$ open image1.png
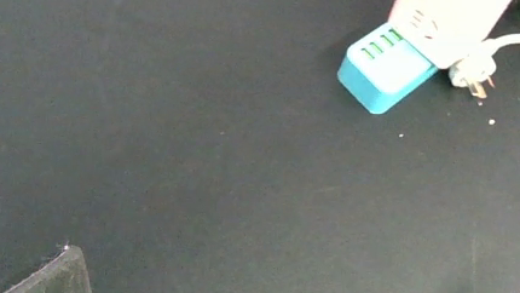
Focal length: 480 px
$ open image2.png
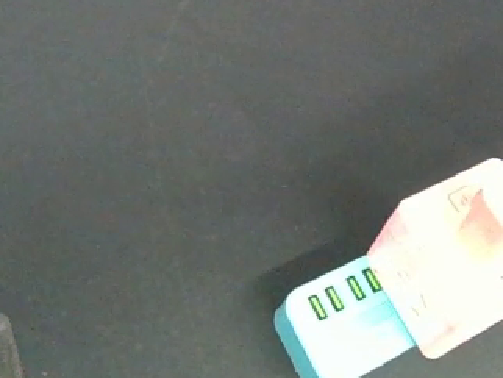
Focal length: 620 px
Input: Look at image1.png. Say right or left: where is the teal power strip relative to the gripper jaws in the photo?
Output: Right.
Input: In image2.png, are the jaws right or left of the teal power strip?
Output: Left.
